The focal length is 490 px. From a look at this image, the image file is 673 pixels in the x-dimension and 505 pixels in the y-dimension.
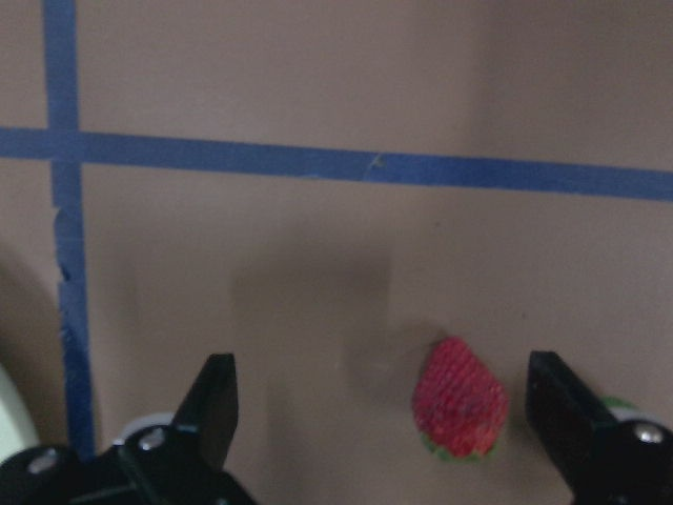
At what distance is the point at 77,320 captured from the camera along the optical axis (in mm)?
171

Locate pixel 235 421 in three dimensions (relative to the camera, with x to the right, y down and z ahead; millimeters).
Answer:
(-32, 50, 143)

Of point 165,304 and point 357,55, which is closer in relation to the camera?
point 357,55

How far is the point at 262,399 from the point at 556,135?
0.137m

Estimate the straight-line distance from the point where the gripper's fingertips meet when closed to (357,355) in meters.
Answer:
0.020

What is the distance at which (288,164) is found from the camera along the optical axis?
0.157 metres

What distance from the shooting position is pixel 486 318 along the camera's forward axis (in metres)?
0.176

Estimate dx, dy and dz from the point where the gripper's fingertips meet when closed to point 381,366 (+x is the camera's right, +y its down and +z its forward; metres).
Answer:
(0.002, 0.004, 0.021)

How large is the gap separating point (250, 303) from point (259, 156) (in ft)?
0.167

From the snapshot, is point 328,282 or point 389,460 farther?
point 389,460

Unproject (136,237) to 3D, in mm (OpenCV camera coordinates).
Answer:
(-69, -4, 163)

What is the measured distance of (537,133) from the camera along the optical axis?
157mm

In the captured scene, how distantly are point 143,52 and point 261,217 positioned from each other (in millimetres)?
60

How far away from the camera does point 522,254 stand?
16.9cm

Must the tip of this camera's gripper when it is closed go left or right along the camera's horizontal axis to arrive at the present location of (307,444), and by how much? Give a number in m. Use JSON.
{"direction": "left", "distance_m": 0.026}

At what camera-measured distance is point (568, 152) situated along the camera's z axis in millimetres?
159

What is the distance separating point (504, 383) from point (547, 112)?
0.098 m

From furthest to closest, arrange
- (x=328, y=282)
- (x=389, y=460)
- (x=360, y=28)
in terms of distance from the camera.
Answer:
(x=389, y=460) → (x=328, y=282) → (x=360, y=28)

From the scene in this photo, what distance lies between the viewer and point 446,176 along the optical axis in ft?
0.524

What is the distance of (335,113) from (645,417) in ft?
0.520

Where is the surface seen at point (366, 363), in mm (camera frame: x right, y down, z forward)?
(8, 41, 180)

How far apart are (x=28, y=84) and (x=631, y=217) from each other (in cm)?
19.7

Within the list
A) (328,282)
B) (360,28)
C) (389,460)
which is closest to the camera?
(360,28)

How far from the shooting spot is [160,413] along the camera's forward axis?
0.596ft

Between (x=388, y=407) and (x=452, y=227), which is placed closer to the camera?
(x=452, y=227)

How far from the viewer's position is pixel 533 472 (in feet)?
0.644

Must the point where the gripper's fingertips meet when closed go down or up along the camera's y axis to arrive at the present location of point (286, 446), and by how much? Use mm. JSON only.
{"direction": "down", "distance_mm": 37}
